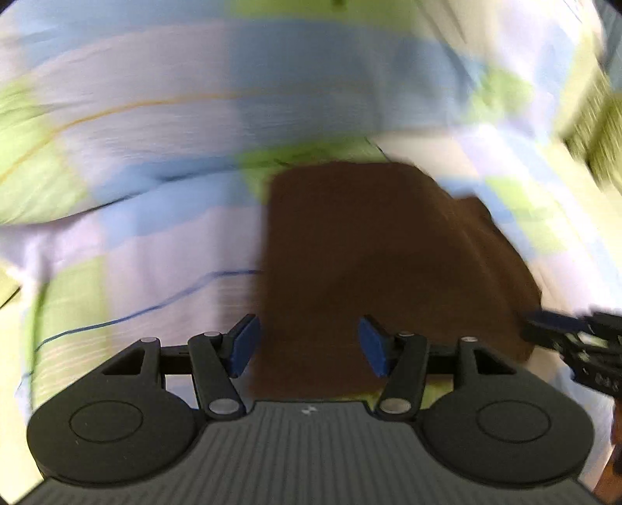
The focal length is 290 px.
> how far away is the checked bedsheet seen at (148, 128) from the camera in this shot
roughly 18.9 cm
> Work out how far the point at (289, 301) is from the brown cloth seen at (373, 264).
roughly 6.2 cm
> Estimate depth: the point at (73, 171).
roughly 17.8 cm
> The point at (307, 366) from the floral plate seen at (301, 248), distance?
no floral plate in this image
